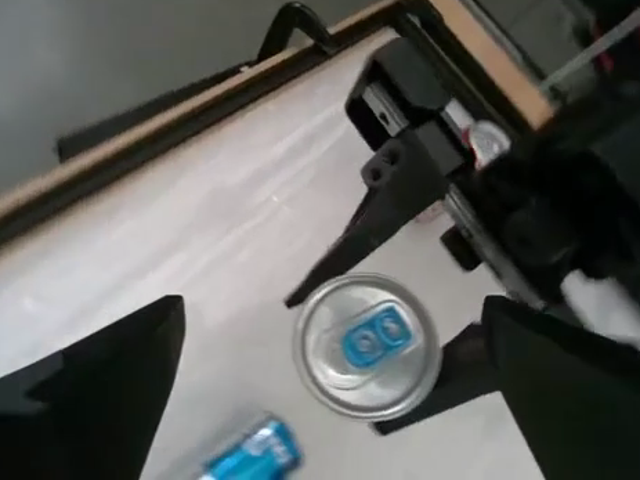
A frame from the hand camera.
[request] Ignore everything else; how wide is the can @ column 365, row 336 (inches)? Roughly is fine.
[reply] 2 inches
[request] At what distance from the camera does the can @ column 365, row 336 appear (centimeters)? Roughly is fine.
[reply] 16 centimeters
